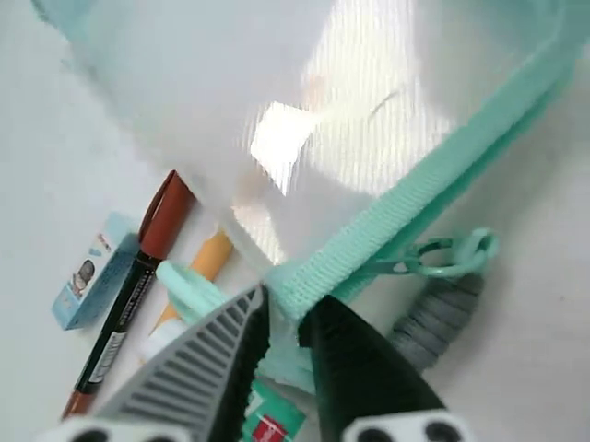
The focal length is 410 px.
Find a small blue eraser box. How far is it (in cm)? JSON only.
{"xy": [90, 271], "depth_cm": 20.2}
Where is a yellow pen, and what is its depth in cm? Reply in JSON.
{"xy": [205, 267], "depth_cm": 18.3}
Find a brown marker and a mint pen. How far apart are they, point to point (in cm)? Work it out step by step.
Brown marker: pixel (139, 286), depth ~ 20.1 cm
Mint pen: pixel (189, 290), depth ~ 15.1 cm
Gap across the image ~ 3.7 cm
Depth gap = 20.1 - 15.1 = 5.0 cm
Distance = sqrt(gap across the image**2 + depth gap**2) = sqrt(3.7**2 + 5.0**2) = 6.2 cm
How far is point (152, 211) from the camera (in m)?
0.196
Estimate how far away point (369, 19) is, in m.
0.167
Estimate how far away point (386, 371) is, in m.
0.092
